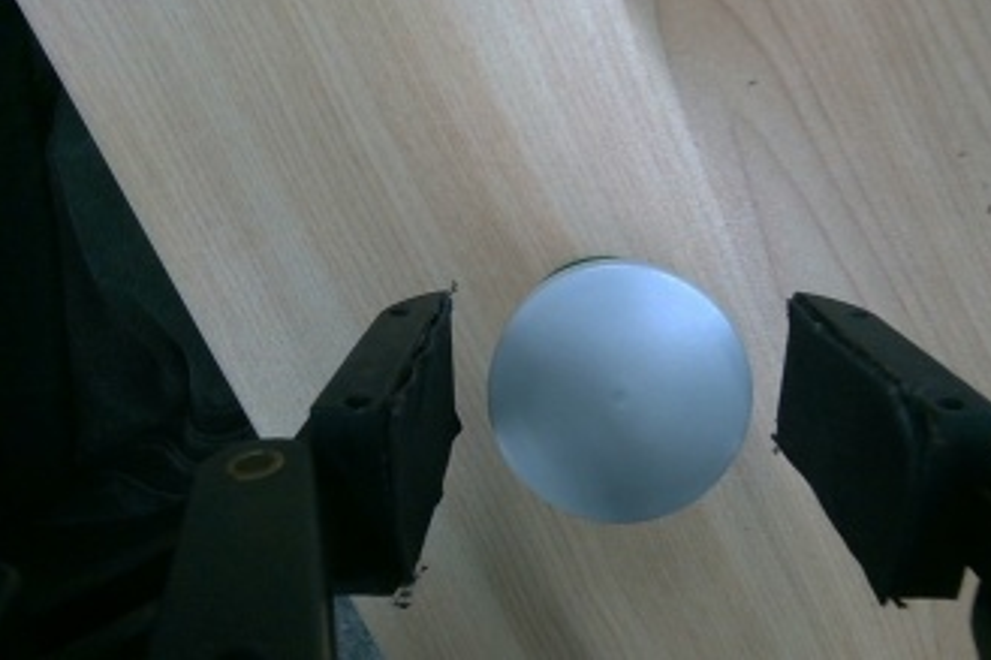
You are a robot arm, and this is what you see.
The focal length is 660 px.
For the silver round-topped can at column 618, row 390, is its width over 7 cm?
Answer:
No.
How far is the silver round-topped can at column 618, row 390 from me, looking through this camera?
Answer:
10.1 cm.
